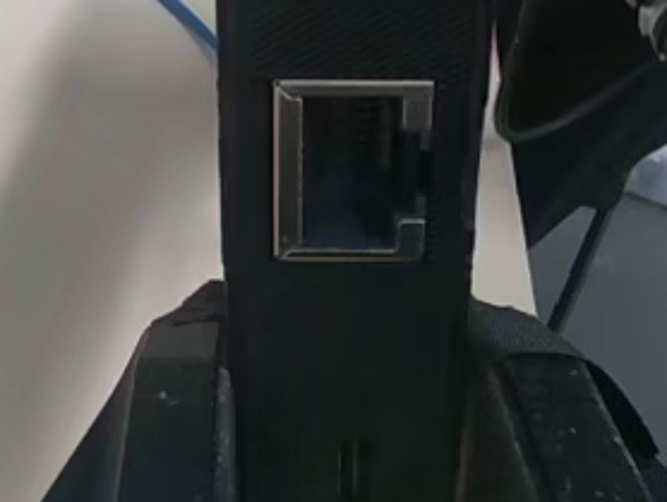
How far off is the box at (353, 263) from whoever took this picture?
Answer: around 0.080 m
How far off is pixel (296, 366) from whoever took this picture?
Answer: around 0.082 m
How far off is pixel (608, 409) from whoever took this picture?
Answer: around 0.075 m
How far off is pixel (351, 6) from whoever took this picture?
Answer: around 0.075 m
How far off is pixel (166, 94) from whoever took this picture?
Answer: around 0.322 m
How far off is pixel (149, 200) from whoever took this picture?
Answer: around 0.274 m
